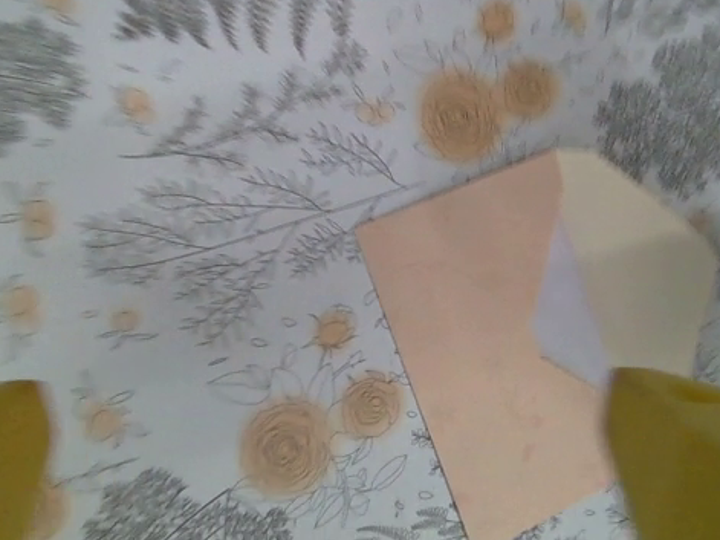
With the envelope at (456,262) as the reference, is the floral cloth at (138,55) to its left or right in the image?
left
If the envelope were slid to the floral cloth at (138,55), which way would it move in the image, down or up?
up
